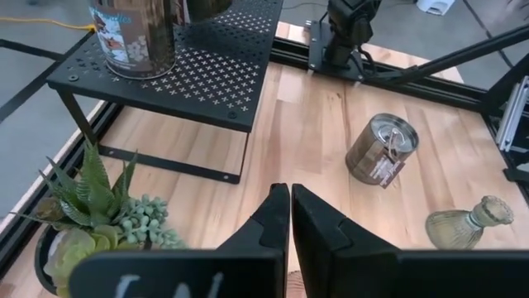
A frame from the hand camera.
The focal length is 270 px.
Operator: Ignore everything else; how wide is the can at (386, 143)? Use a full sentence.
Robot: A gripper closing on the can at (386, 143) needs an opening of about 7.5 cm.
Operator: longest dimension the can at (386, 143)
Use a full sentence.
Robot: In real life, the can at (386, 143) is about 11.2 cm long.
